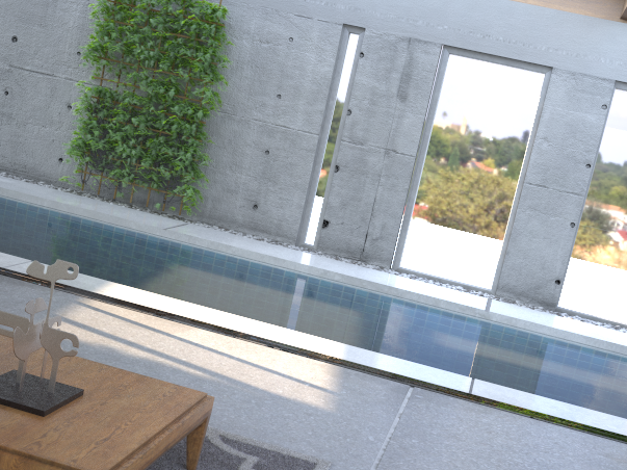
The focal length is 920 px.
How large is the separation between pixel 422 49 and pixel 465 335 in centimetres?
339

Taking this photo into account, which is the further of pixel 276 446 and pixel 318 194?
pixel 318 194

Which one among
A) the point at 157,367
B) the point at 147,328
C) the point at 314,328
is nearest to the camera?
the point at 157,367

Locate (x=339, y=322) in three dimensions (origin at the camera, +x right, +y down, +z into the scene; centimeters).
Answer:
(21, 71, 744)

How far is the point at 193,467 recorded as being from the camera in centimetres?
387

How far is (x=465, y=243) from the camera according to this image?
393 inches

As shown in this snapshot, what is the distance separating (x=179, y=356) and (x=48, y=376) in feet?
6.02

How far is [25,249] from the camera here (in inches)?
302

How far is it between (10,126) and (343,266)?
4382mm

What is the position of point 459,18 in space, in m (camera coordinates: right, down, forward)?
(1.53, -2.28, 9.71)

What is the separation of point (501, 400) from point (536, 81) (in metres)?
4.71

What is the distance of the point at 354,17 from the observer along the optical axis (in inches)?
392

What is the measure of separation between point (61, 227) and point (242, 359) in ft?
12.8

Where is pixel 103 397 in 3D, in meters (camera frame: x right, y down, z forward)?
(-0.80, 0.62, 3.54)

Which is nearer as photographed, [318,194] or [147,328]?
[147,328]

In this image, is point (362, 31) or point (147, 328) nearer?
point (147, 328)

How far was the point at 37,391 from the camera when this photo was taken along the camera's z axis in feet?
11.2

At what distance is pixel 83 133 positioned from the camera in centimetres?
1049

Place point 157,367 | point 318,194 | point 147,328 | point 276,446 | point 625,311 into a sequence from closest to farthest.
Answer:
point 276,446 < point 157,367 < point 147,328 < point 625,311 < point 318,194

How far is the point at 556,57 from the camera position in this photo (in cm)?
953

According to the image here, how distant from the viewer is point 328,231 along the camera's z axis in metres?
10.2

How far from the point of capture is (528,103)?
970cm

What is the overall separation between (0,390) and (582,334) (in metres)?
6.61
